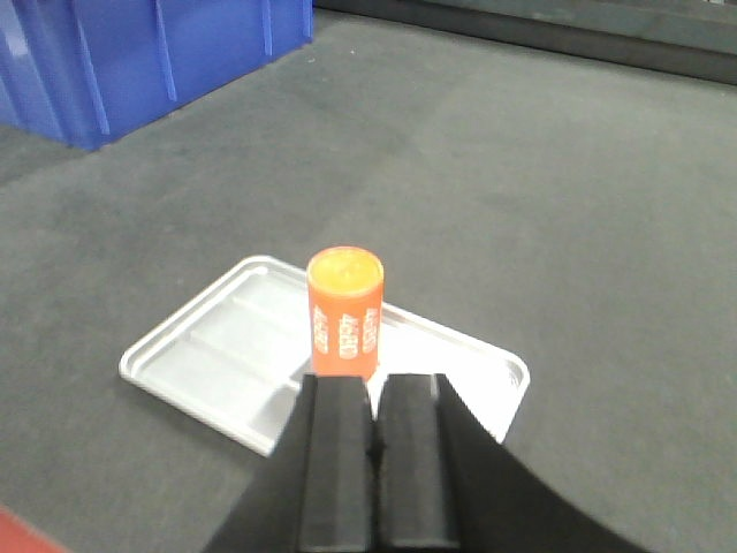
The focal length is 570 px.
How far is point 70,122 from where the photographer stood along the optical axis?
58.2 cm

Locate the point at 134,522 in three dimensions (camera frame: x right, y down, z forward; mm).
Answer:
(-121, 137, 296)

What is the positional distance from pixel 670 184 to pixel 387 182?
0.28 meters

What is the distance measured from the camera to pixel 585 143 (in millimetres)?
648

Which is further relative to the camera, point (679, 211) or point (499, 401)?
point (679, 211)

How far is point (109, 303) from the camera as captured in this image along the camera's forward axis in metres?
0.42

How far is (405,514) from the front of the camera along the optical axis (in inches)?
3.04

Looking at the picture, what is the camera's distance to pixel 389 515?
7.7cm

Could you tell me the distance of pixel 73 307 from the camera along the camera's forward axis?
418 millimetres

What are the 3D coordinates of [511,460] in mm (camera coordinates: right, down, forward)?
(21, 31, 86)

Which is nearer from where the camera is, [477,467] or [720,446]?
[477,467]

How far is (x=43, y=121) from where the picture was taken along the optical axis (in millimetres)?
602

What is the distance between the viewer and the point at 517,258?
18.91 inches

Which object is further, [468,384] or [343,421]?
[468,384]

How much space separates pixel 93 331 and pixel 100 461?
108 millimetres

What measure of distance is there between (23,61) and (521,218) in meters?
0.50

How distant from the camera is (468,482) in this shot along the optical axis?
79mm

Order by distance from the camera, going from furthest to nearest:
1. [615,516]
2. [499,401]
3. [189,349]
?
[189,349] → [499,401] → [615,516]

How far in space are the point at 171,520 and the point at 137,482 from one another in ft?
0.10

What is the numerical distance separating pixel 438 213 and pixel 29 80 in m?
0.42

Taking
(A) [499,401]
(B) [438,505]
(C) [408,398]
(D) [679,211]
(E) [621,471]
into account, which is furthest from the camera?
(D) [679,211]

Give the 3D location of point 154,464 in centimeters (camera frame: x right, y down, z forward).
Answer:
(-12.0, 11.7, 32.2)

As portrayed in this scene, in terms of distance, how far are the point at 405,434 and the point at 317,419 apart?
15mm
